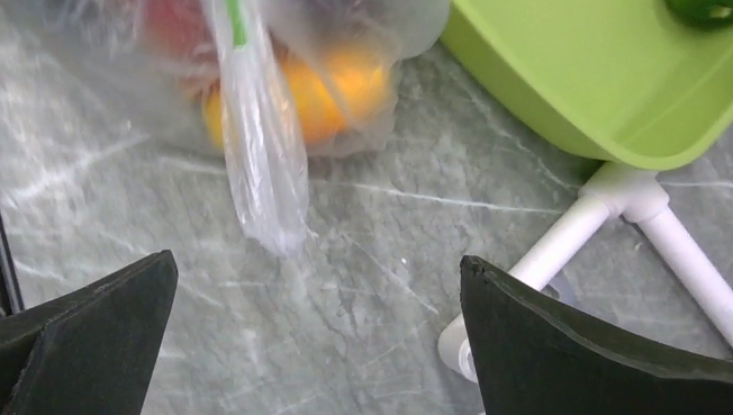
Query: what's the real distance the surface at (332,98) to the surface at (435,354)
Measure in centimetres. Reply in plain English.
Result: The distance separating the surface at (332,98) and the surface at (435,354) is roughly 20.3 centimetres.
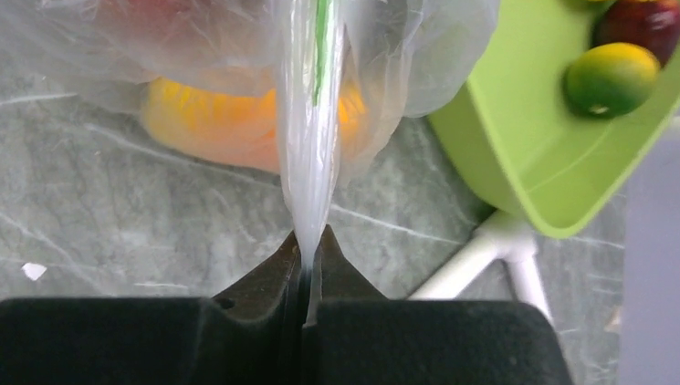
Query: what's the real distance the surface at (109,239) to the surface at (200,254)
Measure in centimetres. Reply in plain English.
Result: The distance separating the surface at (109,239) and the surface at (200,254) is roughly 5.2 centimetres.
